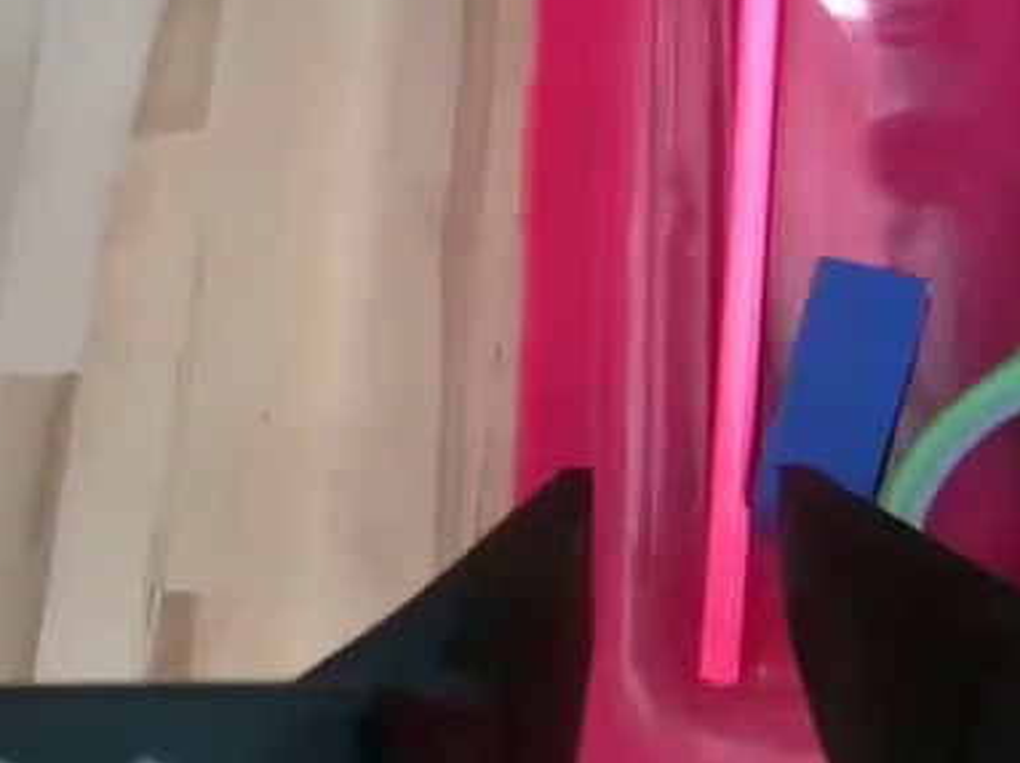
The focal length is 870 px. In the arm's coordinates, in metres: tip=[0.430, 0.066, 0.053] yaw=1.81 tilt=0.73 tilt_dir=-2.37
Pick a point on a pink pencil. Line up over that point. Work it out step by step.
Pink pencil: pixel (722, 564)
Spot straight below the gripper: (790, 521)
Offset right in the picture: about -0.011 m
Offset up in the picture: about -0.008 m
Picture right, in the arm's axes = (cos(yaw), sin(yaw)) = (cos(1.81), sin(1.81)) = (-0.237, 0.972)
Picture up, in the arm's axes = (-sin(yaw), cos(yaw)) = (-0.972, -0.237)
Move = offset right * picture right + offset up * picture up = -0.011 * (-0.237, 0.972) + (-0.008) * (-0.972, -0.237) = (0.010, -0.009) m
Goal = tip + move = (0.430, 0.066) + (0.010, -0.009) = (0.440, 0.057) m
Distance to move = sqrt(0.010^2 + (-0.009)^2) = 0.013 m
Lined up to begin with (within 0.02 m)? 0.013 < 0.02, so yes
